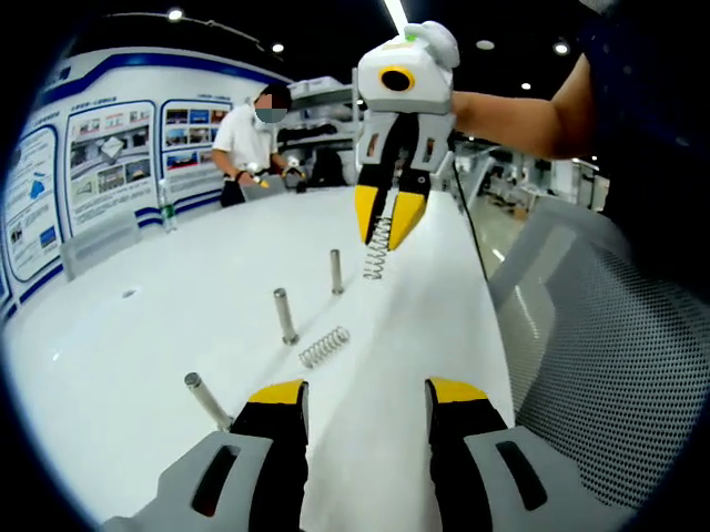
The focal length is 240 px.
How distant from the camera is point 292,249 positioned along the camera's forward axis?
45.4 cm

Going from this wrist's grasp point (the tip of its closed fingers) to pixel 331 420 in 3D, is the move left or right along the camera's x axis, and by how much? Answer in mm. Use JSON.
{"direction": "left", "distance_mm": 25}

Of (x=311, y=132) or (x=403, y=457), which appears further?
(x=311, y=132)

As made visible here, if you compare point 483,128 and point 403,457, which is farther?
point 483,128

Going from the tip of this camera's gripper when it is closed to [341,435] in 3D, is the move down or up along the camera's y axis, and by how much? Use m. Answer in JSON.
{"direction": "down", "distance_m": 0.053}

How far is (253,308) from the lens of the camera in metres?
0.270

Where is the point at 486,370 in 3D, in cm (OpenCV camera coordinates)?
(11.3, 8.9, 17.8)

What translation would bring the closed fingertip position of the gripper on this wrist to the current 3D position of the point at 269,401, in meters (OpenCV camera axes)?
(-0.042, -0.004, -0.033)

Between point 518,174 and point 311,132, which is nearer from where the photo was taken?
point 311,132

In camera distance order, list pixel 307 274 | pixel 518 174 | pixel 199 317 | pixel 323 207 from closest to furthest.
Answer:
1. pixel 199 317
2. pixel 307 274
3. pixel 323 207
4. pixel 518 174

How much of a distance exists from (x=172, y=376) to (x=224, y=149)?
1.305 metres

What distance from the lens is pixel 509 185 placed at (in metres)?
4.353

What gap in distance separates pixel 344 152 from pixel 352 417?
241.3cm

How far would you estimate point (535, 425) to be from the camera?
126mm

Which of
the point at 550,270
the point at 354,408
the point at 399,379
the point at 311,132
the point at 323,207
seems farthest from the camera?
the point at 311,132

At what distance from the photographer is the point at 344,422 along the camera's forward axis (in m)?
0.142

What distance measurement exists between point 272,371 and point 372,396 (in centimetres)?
8.9

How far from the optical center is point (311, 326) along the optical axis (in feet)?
0.800

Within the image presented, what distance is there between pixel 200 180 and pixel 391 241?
97.48 inches

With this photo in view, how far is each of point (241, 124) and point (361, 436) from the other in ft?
4.931

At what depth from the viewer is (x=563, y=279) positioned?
7.68 inches

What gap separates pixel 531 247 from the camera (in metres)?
0.258

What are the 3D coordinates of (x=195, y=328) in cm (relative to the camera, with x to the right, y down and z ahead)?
(-19.8, 6.8, 22.5)

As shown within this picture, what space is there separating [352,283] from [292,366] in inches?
6.42

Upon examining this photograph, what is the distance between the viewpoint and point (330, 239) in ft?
1.665

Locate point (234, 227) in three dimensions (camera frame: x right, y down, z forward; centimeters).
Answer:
(-40.4, -14.2, 66.4)

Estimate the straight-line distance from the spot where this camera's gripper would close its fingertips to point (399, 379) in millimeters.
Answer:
76
